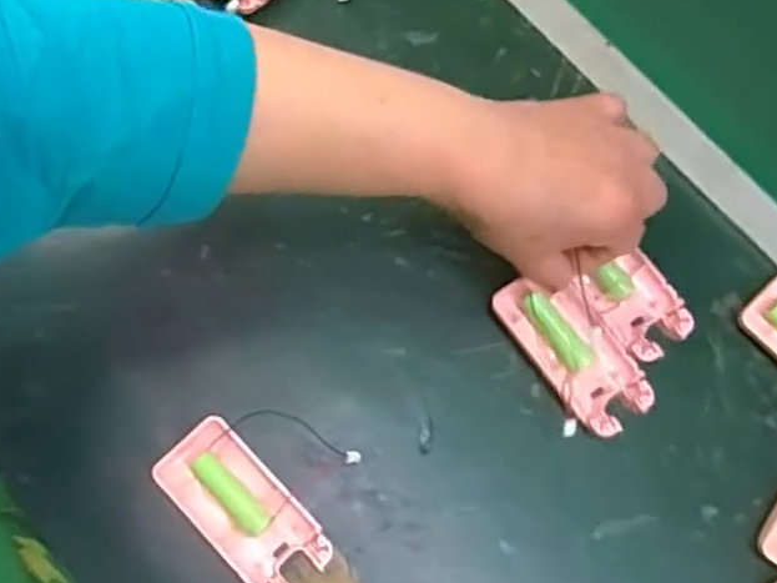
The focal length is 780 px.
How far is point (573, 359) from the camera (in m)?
0.424
